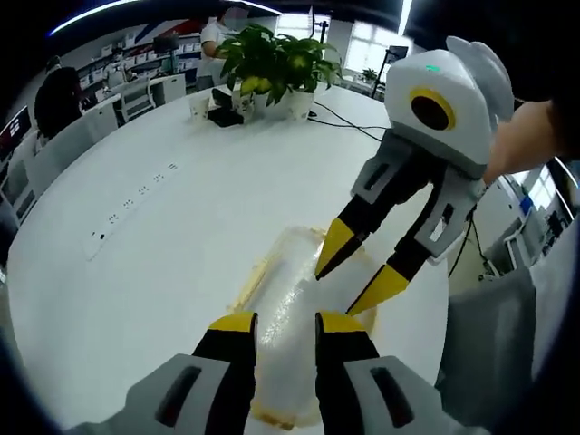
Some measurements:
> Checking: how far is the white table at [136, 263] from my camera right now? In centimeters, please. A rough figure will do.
Close to 21 cm.
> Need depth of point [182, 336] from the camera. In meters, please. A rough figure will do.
That's 0.17 m.
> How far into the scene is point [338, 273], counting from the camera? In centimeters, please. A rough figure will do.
That's 25 cm.
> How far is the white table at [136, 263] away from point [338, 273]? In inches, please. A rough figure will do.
About 11 in.
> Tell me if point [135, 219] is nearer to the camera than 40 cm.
Yes
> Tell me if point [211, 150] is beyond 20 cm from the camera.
Yes
